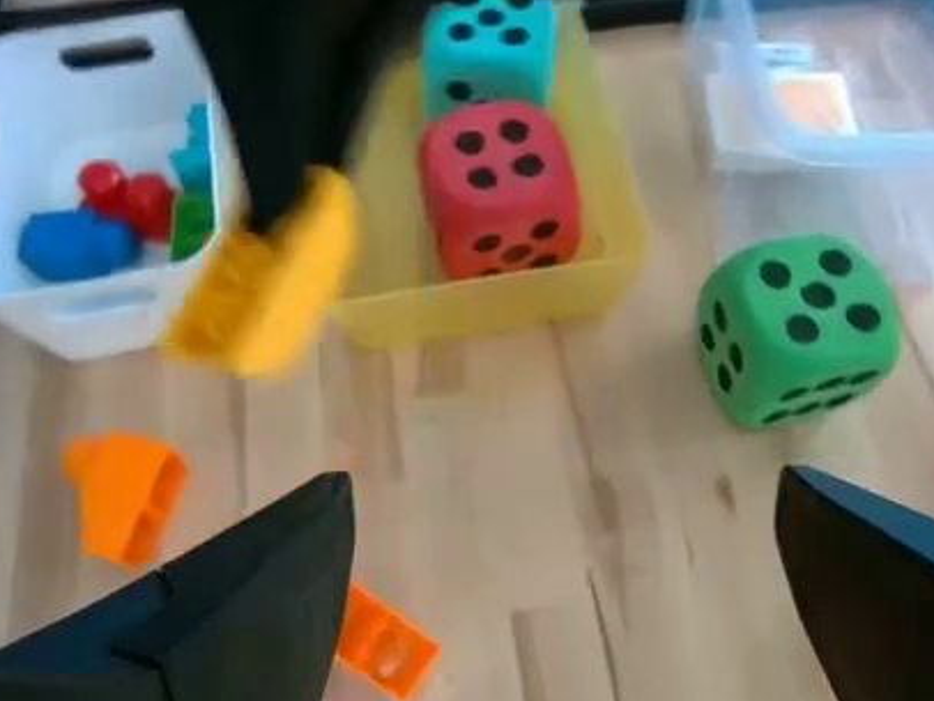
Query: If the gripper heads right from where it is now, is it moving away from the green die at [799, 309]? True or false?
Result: False.
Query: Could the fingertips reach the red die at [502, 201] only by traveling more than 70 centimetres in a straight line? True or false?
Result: False.
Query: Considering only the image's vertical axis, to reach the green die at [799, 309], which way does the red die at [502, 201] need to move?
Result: Down.
